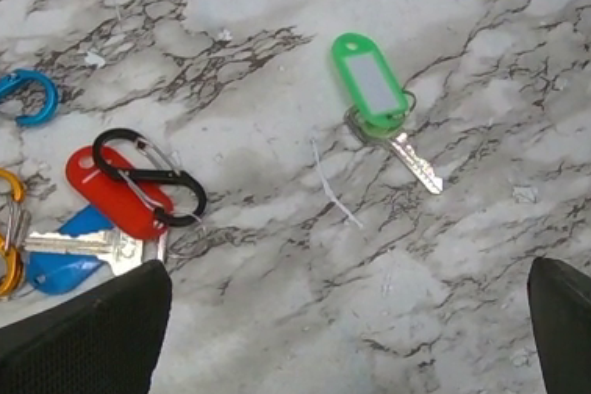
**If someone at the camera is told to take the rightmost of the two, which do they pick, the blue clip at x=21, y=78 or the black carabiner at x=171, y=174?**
The black carabiner.

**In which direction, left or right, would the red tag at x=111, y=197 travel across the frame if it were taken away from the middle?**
Left.

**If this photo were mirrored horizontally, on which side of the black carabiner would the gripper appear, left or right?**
Left.

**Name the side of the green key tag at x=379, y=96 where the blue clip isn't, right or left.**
Right.

